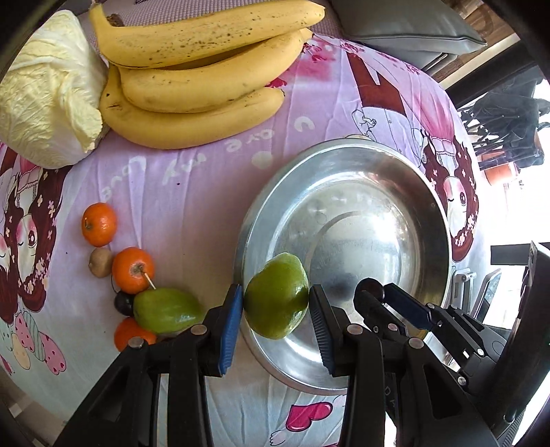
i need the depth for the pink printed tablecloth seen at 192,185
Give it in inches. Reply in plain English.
The distance from the camera to the pink printed tablecloth seen at 192,185 is 6.6 in.

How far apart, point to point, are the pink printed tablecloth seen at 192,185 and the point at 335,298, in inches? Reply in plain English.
Measured point to point, the pink printed tablecloth seen at 192,185 and the point at 335,298 are 6.5 in apart.

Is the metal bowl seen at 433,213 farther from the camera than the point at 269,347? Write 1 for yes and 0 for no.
1

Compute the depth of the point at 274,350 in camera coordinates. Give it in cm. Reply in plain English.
The distance from the camera to the point at 274,350 is 15.3 cm.

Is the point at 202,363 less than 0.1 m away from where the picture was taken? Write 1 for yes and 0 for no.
1

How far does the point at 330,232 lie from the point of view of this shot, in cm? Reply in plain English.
The point at 330,232 has a depth from the camera of 18.7 cm.

